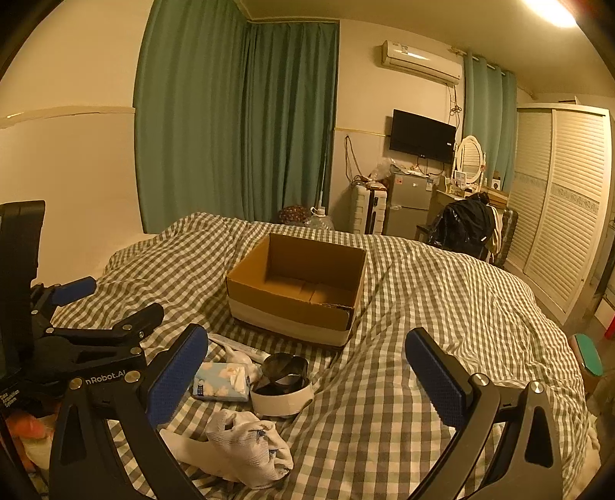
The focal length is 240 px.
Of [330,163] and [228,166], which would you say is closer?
[228,166]

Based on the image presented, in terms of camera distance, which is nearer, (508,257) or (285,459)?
(285,459)

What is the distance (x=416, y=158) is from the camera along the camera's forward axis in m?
2.178

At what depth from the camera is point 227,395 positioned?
245 millimetres

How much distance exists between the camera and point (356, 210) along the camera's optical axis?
203.5 cm

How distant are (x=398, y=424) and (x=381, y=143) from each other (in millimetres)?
2457

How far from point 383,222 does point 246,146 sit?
5.074 feet

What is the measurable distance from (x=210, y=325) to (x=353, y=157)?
2248 mm

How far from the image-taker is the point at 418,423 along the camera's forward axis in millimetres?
153

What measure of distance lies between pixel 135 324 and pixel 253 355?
258 mm

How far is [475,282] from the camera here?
1.622ft

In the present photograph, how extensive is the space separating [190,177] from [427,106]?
2360 mm

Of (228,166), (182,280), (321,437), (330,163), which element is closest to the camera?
(321,437)

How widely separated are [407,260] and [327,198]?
1954 mm

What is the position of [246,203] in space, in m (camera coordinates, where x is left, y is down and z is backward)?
(0.651, -0.497, -2.445)

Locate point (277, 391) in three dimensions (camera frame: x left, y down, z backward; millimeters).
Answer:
(38, 175, -257)

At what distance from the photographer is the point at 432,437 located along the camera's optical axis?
0.137 meters

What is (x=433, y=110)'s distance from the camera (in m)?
1.959

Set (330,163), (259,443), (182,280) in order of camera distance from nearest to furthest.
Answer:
(259,443), (182,280), (330,163)

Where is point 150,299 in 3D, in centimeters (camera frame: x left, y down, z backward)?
(27.3, 8.3, -34.2)

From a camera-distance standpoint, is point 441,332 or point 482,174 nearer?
point 441,332

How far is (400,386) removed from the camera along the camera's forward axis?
198 mm

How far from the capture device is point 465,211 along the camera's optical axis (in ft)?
4.222
